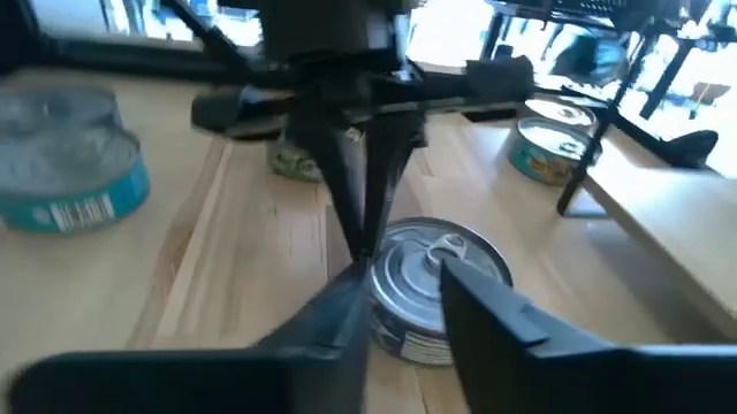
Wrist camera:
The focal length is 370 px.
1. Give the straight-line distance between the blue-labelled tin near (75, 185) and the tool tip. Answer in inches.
8.8
